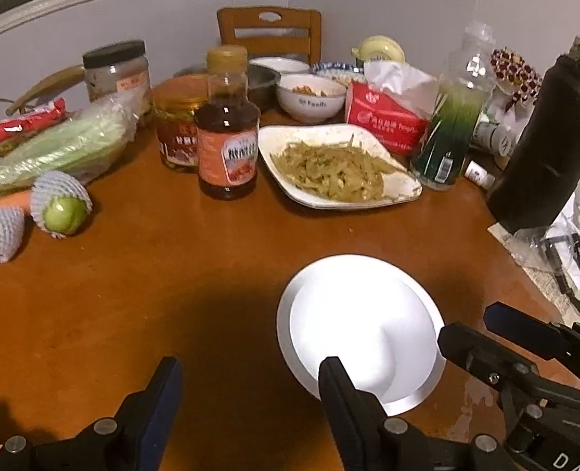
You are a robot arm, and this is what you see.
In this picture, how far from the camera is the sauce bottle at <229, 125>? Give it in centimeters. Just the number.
26.8

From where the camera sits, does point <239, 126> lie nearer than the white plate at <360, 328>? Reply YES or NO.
NO

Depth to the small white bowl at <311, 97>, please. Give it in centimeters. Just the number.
42.6

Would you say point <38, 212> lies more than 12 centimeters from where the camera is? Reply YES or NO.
YES

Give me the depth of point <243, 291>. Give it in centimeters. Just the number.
24.9

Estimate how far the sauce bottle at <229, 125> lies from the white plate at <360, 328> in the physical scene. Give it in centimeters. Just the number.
20.0

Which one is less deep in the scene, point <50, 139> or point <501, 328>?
point <501, 328>

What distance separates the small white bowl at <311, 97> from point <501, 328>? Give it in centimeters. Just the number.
37.8

